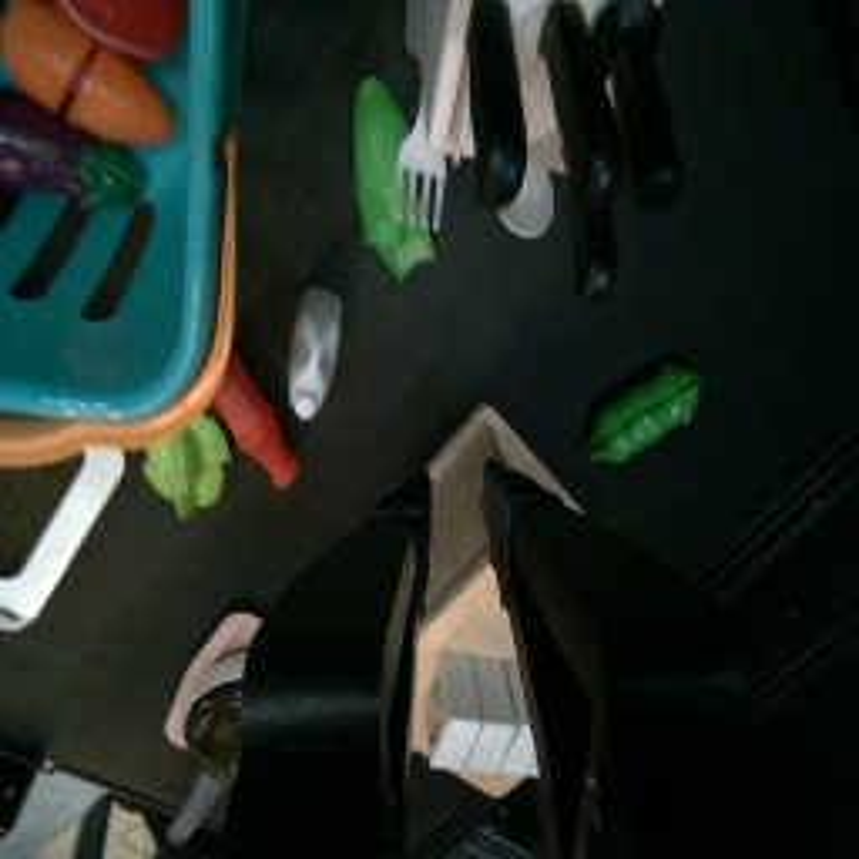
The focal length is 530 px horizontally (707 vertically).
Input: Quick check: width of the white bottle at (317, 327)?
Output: 1.1 inches
